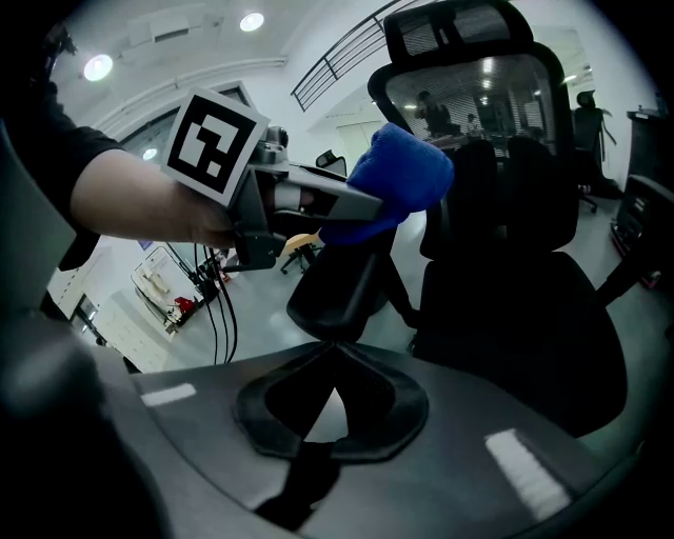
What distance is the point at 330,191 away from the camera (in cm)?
12.2

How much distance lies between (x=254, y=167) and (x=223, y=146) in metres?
0.03

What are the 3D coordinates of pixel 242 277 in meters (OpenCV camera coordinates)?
(-1.820, 0.255, 2.788)

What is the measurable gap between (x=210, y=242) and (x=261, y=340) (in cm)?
155.2

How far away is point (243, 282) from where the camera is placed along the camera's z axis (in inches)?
100.87

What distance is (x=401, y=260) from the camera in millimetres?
1439

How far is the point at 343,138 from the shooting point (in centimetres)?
456.7

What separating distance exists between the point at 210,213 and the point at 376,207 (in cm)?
14.8

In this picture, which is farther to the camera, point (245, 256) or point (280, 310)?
point (280, 310)

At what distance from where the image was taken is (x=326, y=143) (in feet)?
13.94

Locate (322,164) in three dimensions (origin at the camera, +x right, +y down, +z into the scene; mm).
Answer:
(-209, -1416, 2044)

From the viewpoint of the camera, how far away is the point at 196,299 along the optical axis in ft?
8.77

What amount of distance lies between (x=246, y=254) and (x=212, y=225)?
0.04 meters

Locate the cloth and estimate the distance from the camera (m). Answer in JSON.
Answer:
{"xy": [393, 181], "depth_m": 0.133}

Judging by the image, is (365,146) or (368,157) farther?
(365,146)

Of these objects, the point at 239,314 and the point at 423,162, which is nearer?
the point at 423,162

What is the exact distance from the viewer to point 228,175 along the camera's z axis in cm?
8.4

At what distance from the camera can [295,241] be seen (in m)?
0.52
